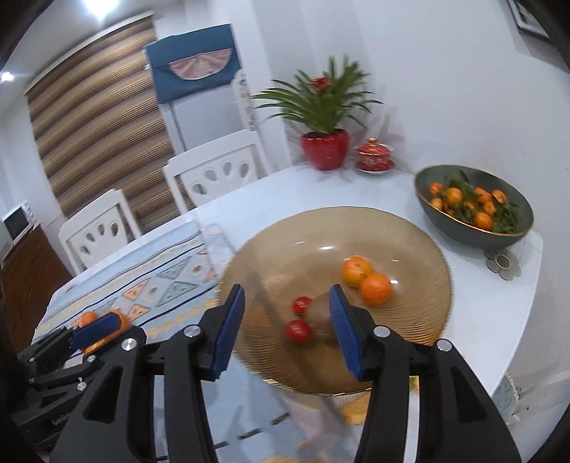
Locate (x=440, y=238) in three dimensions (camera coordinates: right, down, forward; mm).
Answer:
(282, 5, 327)

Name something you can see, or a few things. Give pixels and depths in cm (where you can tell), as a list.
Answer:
- round amber glass plate (409,242)
- dark green oval bowl (463,228): 24.1 cm
- glossy red ceramic plant pot (326,151): 61.0 cm

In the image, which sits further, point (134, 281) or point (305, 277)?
point (134, 281)

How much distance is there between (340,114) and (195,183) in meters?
0.531

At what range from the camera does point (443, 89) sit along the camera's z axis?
32.4cm

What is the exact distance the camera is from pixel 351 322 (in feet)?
0.277

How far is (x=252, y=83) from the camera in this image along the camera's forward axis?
71.6 cm

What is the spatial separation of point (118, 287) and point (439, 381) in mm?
541

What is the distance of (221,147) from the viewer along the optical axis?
0.719 m

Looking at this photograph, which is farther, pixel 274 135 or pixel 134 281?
pixel 274 135

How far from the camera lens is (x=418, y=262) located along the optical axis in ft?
0.807

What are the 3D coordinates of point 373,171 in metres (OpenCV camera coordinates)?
(0.239, -0.173, 0.545)

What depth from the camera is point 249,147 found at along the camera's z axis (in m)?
0.761

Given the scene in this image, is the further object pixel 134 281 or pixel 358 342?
pixel 134 281

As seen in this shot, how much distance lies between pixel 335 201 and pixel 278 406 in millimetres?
435

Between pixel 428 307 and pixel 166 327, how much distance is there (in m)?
0.358

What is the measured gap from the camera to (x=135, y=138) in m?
1.352

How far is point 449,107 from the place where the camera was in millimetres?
342
